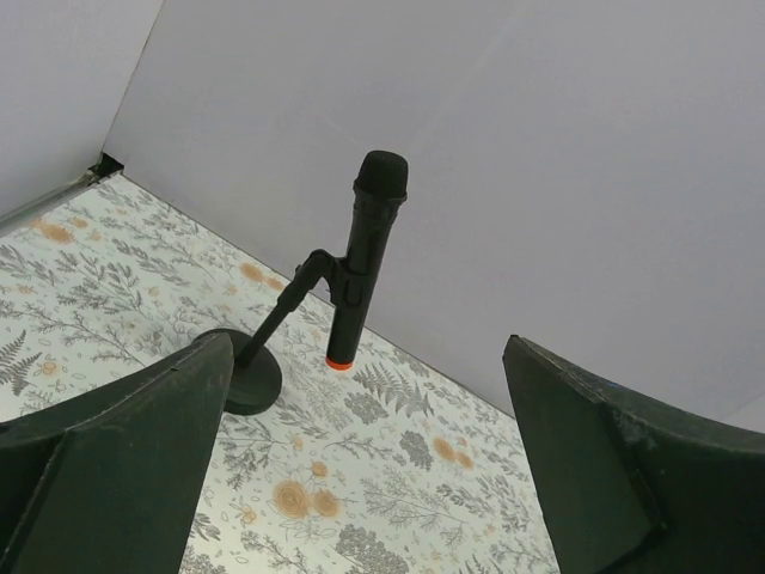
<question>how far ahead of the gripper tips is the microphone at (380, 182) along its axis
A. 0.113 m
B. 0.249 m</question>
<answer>B</answer>
